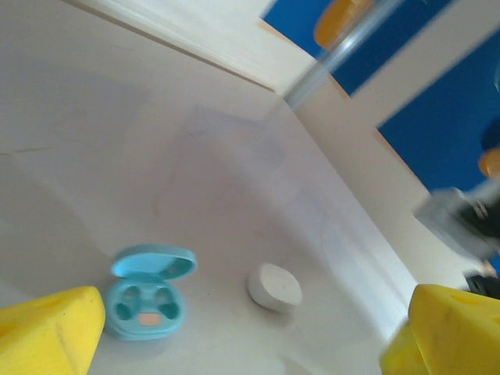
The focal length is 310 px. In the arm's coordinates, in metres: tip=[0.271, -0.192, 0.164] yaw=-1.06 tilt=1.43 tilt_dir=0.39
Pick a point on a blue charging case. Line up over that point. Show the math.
Blue charging case: at (144, 308)
Spot straight below the gripper: below the image
Offset right in the image ≈ 0.011 m
Offset up in the image ≈ 0.066 m
Image right, in the arm's axes = (cos(yaw), sin(yaw)) = (cos(-1.06), sin(-1.06)) = (0.489, -0.872)
Image up, in the arm's axes = (-sin(yaw), cos(yaw)) = (0.872, 0.489)
Move = offset right * image right + offset up * image up = 0.011 * (0.489, -0.872) + 0.066 * (0.872, 0.489) = (0.063, 0.023) m
Target = tip + move = (0.271, -0.192) + (0.063, 0.023) = (0.334, -0.169) m
Length of the move = sqrt(0.063^2 + 0.023^2) = 0.067 m
Already lined up (within 0.02 m)? 0.067 >= 0.02, so no
